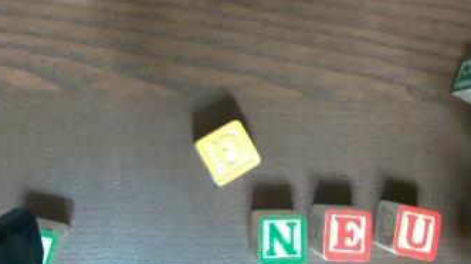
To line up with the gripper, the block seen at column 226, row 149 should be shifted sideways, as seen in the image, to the right.
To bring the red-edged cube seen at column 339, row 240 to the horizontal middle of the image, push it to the left.
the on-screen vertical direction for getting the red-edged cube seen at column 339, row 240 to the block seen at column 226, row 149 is up
